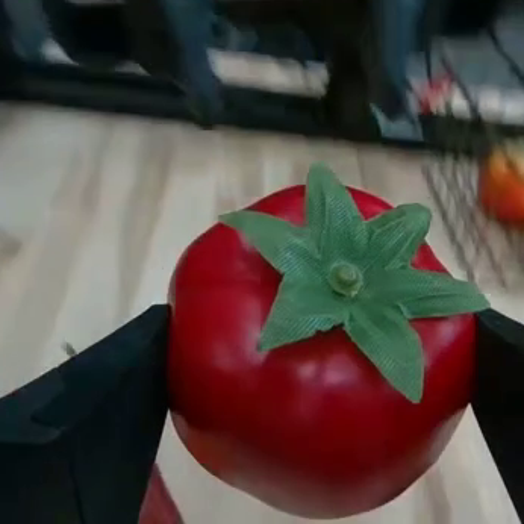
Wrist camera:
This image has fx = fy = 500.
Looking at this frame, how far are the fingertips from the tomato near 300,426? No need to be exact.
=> 3 cm
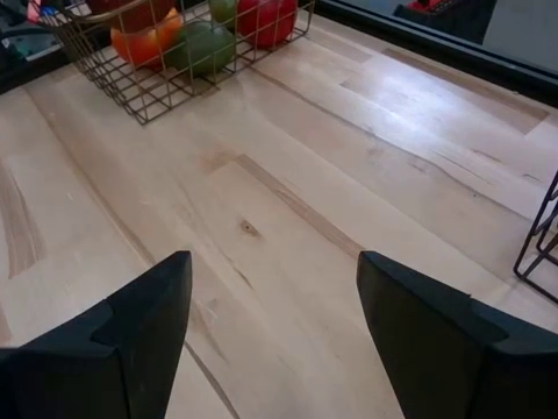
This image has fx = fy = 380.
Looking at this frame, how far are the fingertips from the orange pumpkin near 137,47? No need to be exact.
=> 39 cm
